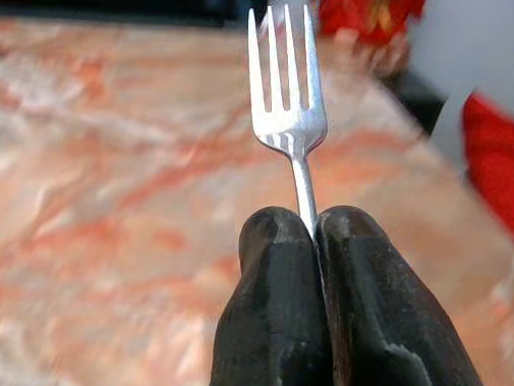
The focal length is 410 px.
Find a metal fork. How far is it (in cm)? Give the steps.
Position in the image: (293, 131)
Opposite edges: (254, 127), (325, 117)
Size in pixels = √((325 − 254)² + (127 − 117)²) = 72 px
Physical size ≈ 2.2 cm
Depth = focal length × physical size / size in pixels = 410 × 2.2 / 72 = 12.5 cm
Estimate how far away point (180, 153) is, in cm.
36.2
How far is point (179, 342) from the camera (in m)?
0.22
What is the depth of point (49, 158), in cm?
33.9
